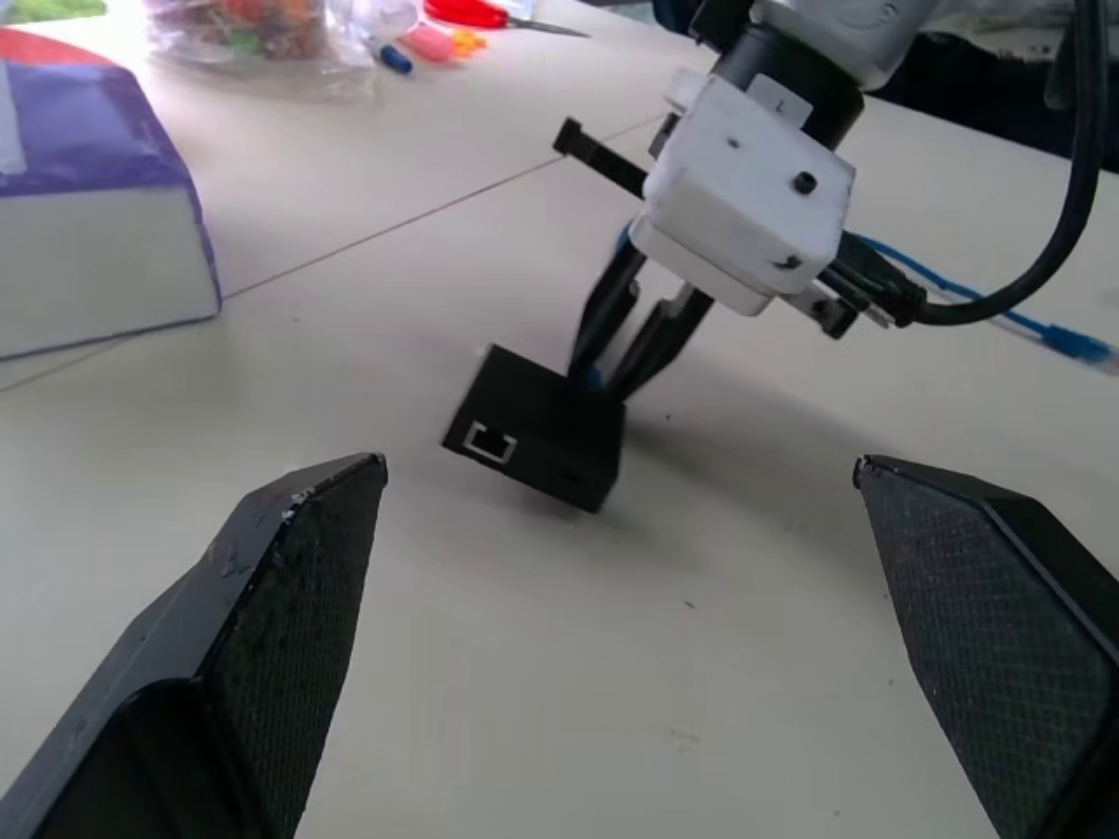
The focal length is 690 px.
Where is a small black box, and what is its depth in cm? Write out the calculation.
Location: (534, 427)
Edge pixels: (468, 394), (618, 462)
Size in pixels = sqrt((618 - 468)^2 + (462 - 394)^2) = 165 px
Real size: about 4.8 cm
Depth = focal length * real size / size in pixels = 690 * 4.8 / 165 = 20.1 cm
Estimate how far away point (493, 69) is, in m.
0.533
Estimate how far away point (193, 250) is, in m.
0.240
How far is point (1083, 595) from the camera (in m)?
0.061
